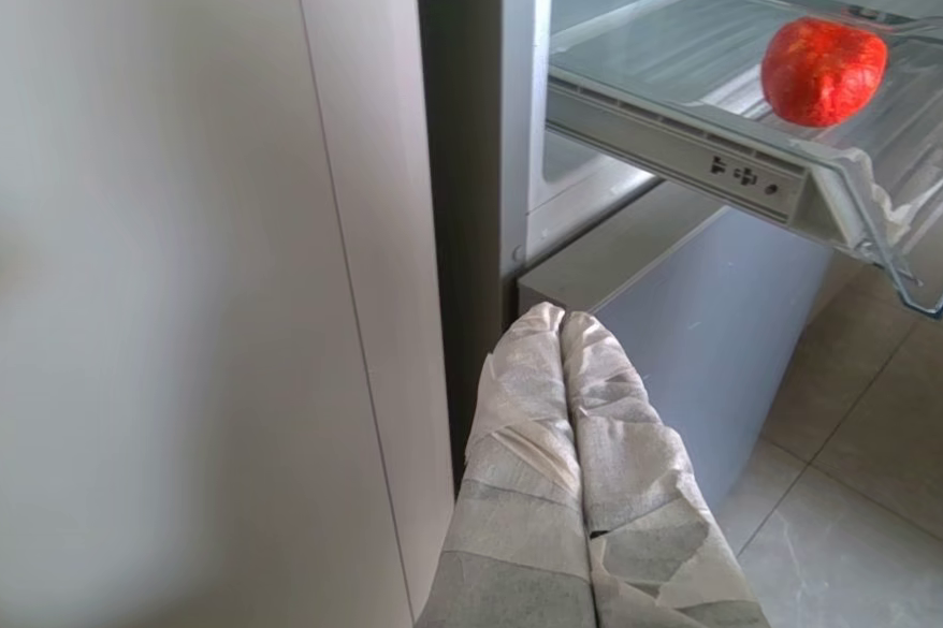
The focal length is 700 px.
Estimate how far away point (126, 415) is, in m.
0.32
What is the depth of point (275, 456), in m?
0.41
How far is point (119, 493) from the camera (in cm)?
33.8
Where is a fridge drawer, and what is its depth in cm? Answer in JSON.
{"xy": [681, 46], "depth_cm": 56.8}
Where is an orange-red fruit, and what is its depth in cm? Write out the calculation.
Position in the image: (824, 62)
Endpoints: (764, 59), (877, 89)
Size in pixels = sqrt((877 - 764)^2 + (89 - 59)^2) = 117 px
Real size: about 7.7 cm
Depth = focal length * real size / size in pixels = 700 * 7.7 / 117 = 46.1 cm
